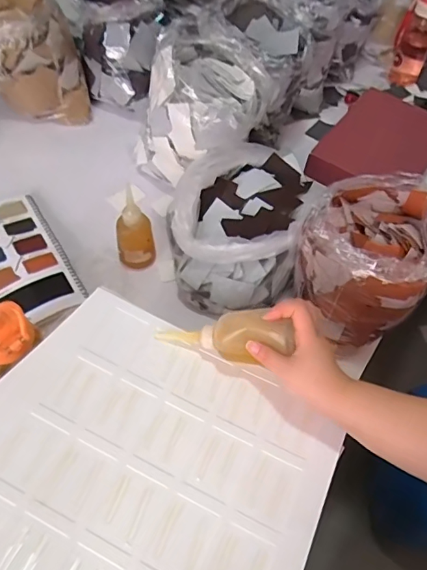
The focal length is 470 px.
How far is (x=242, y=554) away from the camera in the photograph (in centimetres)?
43.8

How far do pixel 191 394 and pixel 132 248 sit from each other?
1.091ft

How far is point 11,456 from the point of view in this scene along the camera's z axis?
0.469 meters

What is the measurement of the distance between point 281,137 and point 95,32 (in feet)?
1.458

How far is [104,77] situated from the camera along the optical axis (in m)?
1.022

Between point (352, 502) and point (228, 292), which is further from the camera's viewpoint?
point (352, 502)

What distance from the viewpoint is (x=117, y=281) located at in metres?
0.809

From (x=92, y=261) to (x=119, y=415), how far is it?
37.8 centimetres

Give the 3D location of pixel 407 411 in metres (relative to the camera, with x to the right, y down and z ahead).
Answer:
(0.188, 0.122, 0.446)

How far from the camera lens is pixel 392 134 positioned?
3.673 ft

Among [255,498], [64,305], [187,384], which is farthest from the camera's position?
[64,305]

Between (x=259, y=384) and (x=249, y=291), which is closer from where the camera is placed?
(x=259, y=384)

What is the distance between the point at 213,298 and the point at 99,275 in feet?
0.668

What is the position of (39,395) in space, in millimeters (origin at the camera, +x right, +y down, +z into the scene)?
(-193, 123, 515)

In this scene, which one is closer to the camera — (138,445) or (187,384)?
(138,445)

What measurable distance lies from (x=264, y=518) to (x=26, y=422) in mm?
267

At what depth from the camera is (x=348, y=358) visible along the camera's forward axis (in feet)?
2.454

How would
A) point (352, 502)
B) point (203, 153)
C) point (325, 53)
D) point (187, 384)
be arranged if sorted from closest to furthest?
point (187, 384) → point (203, 153) → point (325, 53) → point (352, 502)

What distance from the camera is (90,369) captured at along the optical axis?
1.783 feet

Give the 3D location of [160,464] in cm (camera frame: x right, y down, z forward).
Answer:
(-5.5, 18.8, 48.5)

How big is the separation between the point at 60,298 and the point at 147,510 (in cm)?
39.5

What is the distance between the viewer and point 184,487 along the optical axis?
47.2 centimetres

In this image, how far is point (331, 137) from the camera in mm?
1141
